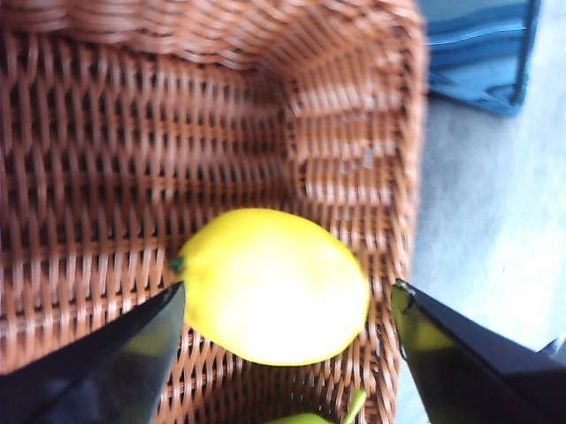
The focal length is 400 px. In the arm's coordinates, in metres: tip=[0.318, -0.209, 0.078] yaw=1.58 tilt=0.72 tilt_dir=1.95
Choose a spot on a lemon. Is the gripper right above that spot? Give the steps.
Lemon: pixel (273, 288)
Where the gripper would land: (285, 292)
Error right in the picture ≈ -0.003 m
Error up in the picture ≈ 0.002 m
Picture right, in the arm's axes = (cos(yaw), sin(yaw)) = (cos(1.58), sin(1.58)) = (-0.009, 1.000)
Picture up, in the arm's axes = (-sin(yaw), cos(yaw)) = (-1.000, -0.009)
Move = error right * picture right + error up * picture up = -0.003 * (-0.009, 1.000) + 0.002 * (-1.000, -0.009) = (-0.002, -0.003) m
Target = tip + move = (0.318, -0.209) + (-0.002, -0.003) = (0.316, -0.212) m
Distance to move = sqrt((-0.002)^2 + (-0.003)^2) = 0.004 m
Lined up (within 0.02 m)? 0.004 < 0.02, so yes
